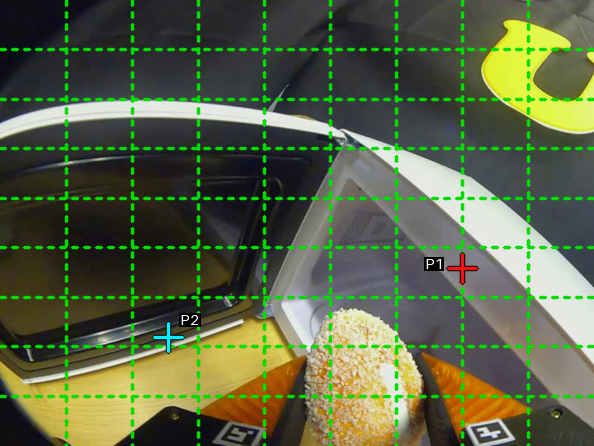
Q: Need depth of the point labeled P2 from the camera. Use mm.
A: About 227 millimeters.
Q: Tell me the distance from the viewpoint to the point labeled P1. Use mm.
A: About 110 millimeters.
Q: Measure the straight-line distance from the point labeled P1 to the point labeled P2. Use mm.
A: About 261 millimeters.
